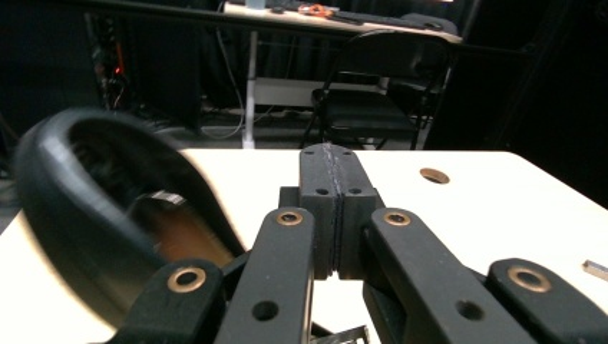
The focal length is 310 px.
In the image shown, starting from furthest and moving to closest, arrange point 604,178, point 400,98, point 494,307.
1. point 400,98
2. point 604,178
3. point 494,307

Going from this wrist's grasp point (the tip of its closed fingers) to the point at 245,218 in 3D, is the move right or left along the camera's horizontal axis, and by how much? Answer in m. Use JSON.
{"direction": "left", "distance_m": 0.078}

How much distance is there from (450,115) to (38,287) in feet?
5.177

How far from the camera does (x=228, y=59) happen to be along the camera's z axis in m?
1.913

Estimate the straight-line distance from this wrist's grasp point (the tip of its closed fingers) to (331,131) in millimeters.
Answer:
1158

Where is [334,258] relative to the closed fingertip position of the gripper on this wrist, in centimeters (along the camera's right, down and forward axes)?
(-0.1, 2.3, -2.4)

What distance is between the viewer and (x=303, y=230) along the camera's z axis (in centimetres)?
7.1

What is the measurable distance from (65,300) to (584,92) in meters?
1.427

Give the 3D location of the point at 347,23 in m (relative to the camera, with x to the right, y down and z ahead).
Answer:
(0.183, -0.618, 1.290)

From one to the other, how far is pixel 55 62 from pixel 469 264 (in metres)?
1.515

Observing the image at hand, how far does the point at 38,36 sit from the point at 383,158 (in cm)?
135.1

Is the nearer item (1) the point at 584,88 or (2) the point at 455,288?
(2) the point at 455,288

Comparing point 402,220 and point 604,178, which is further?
point 604,178

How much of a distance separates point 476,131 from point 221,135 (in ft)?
4.486

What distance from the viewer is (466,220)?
42.2cm

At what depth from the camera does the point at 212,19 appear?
102.7 centimetres

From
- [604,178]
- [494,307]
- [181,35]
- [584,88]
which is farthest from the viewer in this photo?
[181,35]

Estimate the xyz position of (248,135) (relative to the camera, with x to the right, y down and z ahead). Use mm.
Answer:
(-314, -209, 1778)

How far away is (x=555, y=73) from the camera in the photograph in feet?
3.758

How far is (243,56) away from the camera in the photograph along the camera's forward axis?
75.90 inches

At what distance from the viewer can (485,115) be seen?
1401 mm

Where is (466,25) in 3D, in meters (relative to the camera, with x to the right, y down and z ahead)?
(0.666, -0.602, 1.263)

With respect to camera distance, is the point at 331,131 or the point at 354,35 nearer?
the point at 354,35

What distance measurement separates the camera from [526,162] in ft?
2.009

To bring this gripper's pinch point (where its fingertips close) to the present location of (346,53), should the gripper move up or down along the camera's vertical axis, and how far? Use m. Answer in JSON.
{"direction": "up", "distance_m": 0.406}

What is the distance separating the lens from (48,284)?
0.262 meters

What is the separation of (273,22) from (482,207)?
91.8cm
